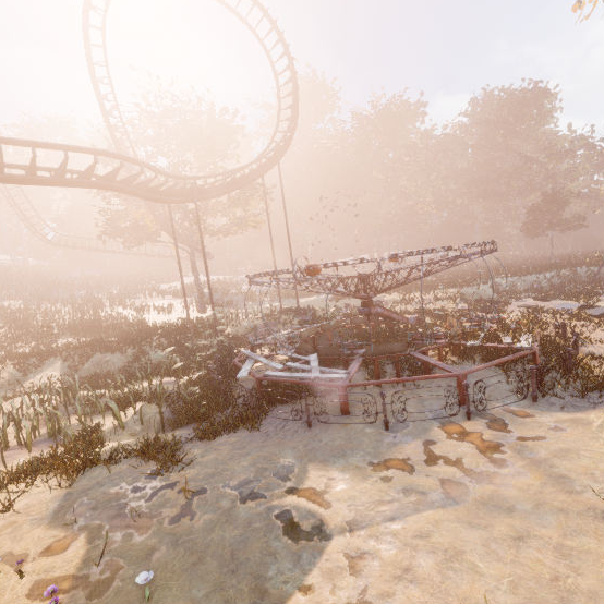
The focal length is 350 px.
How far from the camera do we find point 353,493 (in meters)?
6.27

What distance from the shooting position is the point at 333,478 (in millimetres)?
6832

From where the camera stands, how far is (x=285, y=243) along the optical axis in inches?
3023

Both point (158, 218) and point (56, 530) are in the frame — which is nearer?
point (56, 530)

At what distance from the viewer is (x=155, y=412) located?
39.2 ft

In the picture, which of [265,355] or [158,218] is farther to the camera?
[158,218]

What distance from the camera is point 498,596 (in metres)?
4.07

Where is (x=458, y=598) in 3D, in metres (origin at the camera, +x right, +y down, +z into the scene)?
(1.84, 3.51, 4.08)

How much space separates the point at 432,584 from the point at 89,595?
4681 mm

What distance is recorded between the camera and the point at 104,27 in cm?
1931

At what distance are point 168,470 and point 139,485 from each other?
64cm

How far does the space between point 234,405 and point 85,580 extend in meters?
6.20

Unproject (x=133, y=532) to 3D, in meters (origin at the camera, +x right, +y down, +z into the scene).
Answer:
(-2.97, 4.06, 5.95)

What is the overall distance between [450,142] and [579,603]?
91.7 meters

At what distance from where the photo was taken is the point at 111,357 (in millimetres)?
19717

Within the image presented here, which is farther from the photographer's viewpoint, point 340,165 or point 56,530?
point 340,165

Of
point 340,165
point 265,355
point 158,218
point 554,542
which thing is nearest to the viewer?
point 554,542

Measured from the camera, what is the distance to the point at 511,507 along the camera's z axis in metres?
5.46

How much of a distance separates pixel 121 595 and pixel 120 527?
165 centimetres

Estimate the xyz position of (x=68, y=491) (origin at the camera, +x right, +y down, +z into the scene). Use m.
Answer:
(-5.19, 4.20, 7.50)

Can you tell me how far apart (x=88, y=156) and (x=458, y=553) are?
95948 millimetres

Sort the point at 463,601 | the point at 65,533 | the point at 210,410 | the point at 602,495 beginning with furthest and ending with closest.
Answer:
the point at 210,410 > the point at 65,533 > the point at 602,495 > the point at 463,601

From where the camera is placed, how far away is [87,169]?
13.7 metres
